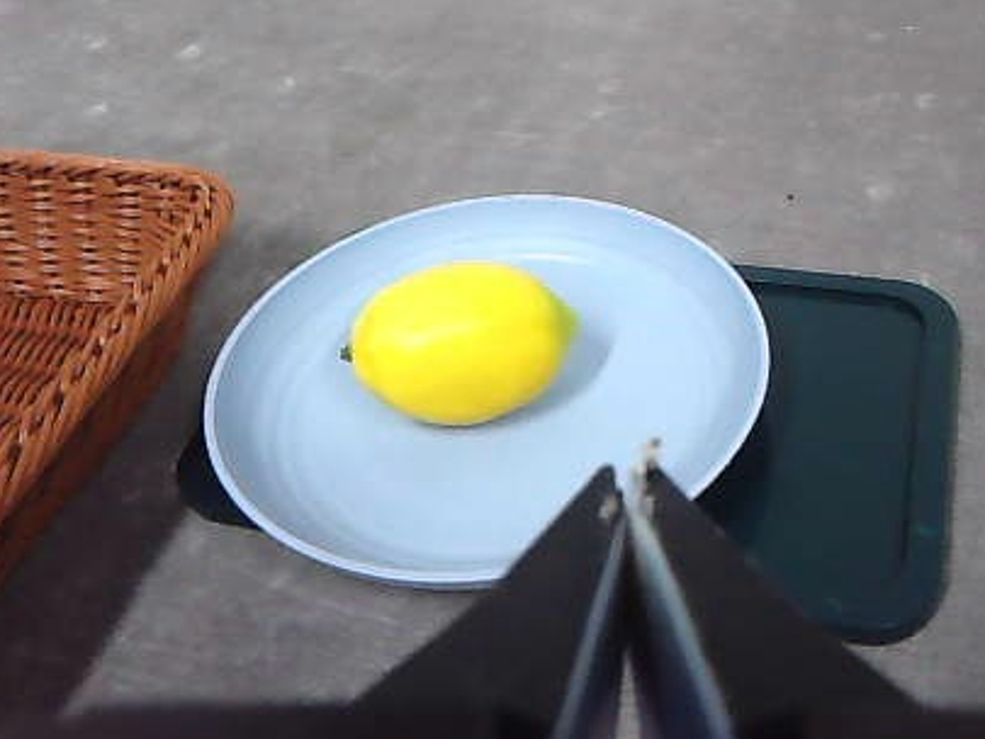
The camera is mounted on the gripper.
Which one is more distant from the lens: the black tray at 832,494 or the brown wicker basket at 10,288? -> The brown wicker basket is more distant.
Let me know whether the lemon at 465,341 exceeds 10 cm in width. -> no
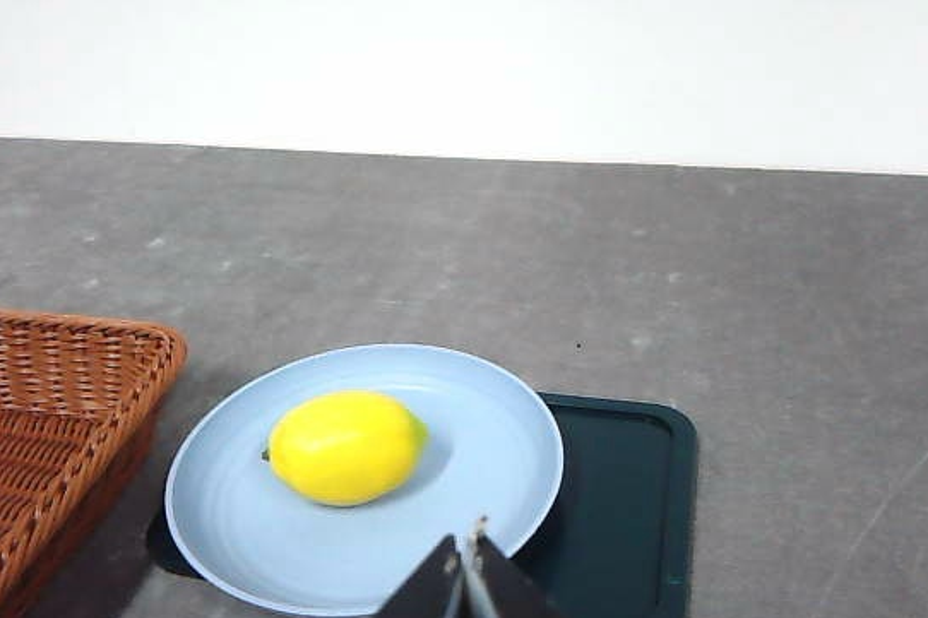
Which one is more distant from the lens: the brown wicker basket at 29,408 or the lemon at 345,447? -> The brown wicker basket is more distant.
